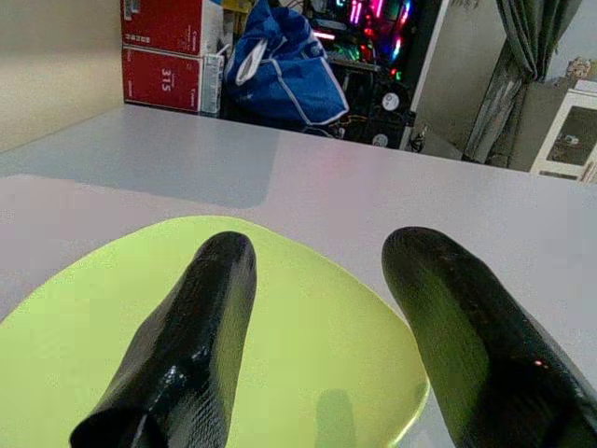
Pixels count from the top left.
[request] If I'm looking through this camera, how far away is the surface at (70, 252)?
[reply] 28 cm
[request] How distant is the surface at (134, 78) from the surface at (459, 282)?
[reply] 84 cm
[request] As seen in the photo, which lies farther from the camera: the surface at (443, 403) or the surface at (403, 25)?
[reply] The surface at (403, 25)
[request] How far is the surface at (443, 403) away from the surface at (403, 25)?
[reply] 131 cm
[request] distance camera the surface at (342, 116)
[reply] 89 cm
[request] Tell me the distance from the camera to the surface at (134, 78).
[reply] 76 cm
